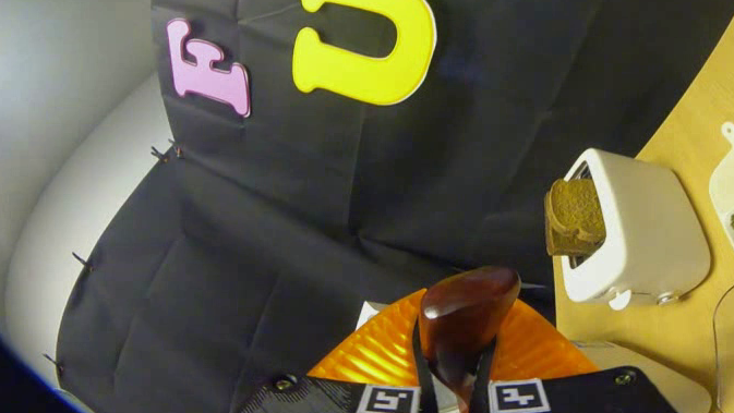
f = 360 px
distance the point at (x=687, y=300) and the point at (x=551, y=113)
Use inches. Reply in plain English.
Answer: The distance from the point at (x=687, y=300) to the point at (x=551, y=113) is 17.0in.
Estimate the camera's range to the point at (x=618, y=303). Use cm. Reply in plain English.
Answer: The point at (x=618, y=303) is at a depth of 33.2cm.
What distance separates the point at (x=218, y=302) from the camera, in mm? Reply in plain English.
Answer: In this image, the depth of the point at (x=218, y=302) is roughly 1146mm.
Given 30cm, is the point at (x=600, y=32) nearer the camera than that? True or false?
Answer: False.
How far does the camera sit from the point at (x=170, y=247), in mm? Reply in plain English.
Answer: In this image, the depth of the point at (x=170, y=247) is roughly 1180mm.
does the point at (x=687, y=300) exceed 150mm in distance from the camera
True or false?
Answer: True.
